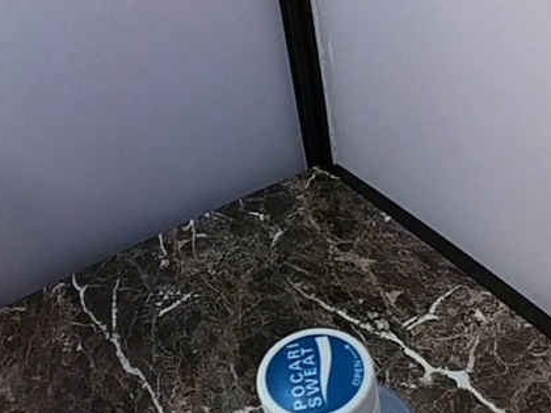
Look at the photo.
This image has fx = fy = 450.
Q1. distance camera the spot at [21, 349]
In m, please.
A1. 0.413m.

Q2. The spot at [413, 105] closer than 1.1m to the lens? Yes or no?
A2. Yes.

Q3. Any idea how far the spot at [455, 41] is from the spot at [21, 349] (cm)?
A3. 51.8cm.

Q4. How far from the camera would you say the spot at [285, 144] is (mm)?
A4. 634mm.

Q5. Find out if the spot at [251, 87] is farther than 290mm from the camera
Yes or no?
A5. Yes.

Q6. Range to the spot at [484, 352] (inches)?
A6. 12.5in.

